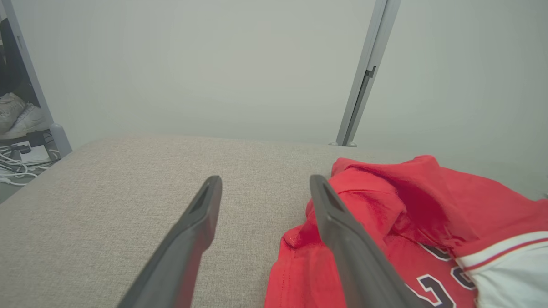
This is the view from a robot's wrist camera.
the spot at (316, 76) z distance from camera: 69 cm.
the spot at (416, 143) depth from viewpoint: 83 cm.
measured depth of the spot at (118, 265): 20 cm.
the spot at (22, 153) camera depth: 94 cm.
